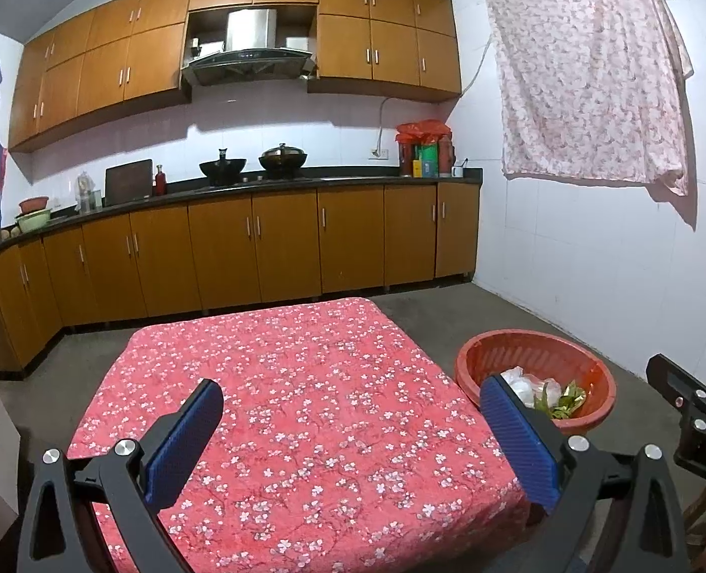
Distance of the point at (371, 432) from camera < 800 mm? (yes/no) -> yes
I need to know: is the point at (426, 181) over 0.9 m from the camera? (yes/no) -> yes
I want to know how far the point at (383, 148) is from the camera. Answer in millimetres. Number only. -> 2337
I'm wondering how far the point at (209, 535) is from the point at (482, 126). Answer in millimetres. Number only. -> 2424
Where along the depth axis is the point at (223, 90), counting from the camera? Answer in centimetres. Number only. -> 183.7
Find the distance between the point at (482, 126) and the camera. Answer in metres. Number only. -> 1.880
